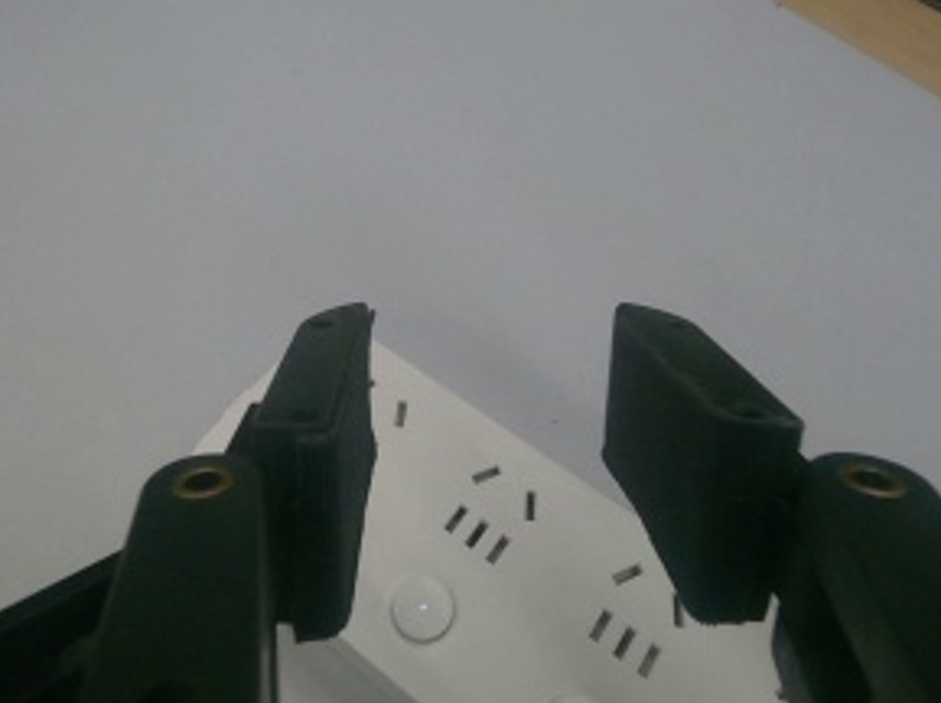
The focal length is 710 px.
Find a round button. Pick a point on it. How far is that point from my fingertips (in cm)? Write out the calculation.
Where the fingertips would meet: at (468, 356), depth: about 11.2 cm
Round button: at (421, 606), depth: about 16.5 cm
Forward = object depth - fingertip depth = 16.5 - 11.2 = 5.3 cm
Right of the fingertips: about -0.7 cm
Down from the fingertips: about 6.2 cm
Distance = sqrt(forward^2 + right^2 + down^2) = sqrt(5.3^2 + (-0.7)^2 + 6.2^2) = 8.2 cm
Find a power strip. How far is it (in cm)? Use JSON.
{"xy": [516, 610], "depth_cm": 16.6}
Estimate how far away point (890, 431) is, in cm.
23.0
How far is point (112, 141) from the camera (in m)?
0.292
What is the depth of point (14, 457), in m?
0.217
